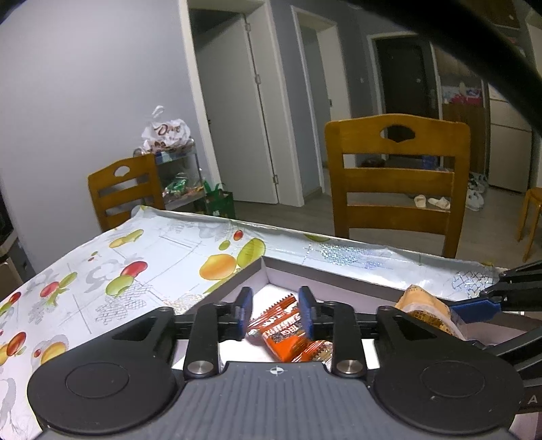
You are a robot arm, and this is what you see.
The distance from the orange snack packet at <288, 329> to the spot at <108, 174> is 134.8 cm.
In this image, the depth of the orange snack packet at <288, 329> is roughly 19.6 cm.
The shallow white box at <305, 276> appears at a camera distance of 25.6 cm.
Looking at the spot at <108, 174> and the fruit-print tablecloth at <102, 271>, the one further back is the spot at <108, 174>.
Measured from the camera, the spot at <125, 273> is 36.4 cm away.
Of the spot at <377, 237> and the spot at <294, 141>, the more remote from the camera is the spot at <294, 141>.
